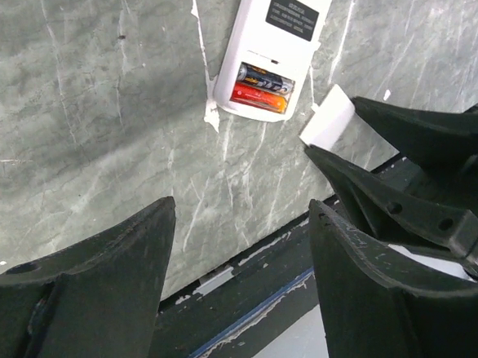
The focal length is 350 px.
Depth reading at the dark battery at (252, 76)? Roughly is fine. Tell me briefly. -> The distance from the camera to the dark battery at (252, 76) is 0.20 metres.
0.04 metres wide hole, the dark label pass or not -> yes
